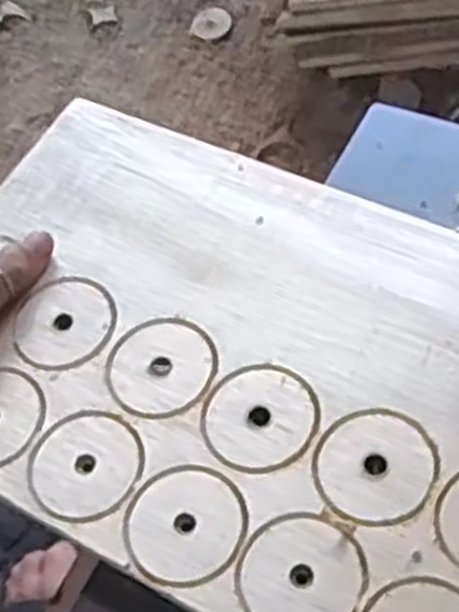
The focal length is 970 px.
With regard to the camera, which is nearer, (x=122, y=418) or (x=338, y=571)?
(x=338, y=571)

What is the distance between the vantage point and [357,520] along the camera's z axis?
1.394 feet

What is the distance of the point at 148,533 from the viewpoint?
437mm

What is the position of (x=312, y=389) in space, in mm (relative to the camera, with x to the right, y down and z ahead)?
(40, 40, 463)

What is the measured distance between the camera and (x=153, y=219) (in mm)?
543

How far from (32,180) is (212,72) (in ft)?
2.407

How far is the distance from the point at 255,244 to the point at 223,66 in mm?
797

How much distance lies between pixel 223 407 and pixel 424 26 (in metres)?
0.746

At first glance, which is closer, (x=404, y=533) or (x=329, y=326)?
(x=404, y=533)

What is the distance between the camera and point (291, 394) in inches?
18.28

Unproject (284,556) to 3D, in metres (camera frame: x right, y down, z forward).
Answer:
(0.024, 0.109, 0.421)

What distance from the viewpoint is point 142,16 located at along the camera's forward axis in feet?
4.391

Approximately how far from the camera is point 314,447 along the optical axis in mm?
448

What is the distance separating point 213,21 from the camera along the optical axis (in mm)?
1310

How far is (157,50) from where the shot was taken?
1297 millimetres

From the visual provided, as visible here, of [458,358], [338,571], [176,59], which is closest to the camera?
[338,571]

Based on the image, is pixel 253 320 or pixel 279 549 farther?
pixel 253 320

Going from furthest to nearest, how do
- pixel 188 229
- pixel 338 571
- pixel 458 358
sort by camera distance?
pixel 188 229, pixel 458 358, pixel 338 571

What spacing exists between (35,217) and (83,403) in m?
0.131

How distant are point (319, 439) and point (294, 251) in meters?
0.111

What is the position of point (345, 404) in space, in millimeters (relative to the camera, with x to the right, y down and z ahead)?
(54, 46, 455)

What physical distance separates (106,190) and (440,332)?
212 millimetres

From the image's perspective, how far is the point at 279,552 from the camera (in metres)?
0.422
